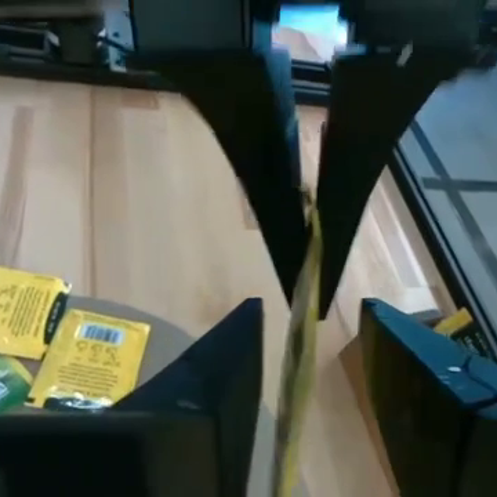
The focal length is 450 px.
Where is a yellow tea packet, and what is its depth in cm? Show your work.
Position in the image: (89, 373)
Edge pixels: (48, 354), (137, 377)
Apparent size = √((137 − 48)² + (377 − 354)²) = 92 px
Real size ≈ 6.4 cm
Distance = focal length × real size ÷ apparent size = 450 × 6.4 ÷ 92 = 31.3 cm
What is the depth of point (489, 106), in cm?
257.0
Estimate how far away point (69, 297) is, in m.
0.349
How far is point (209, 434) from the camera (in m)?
0.053
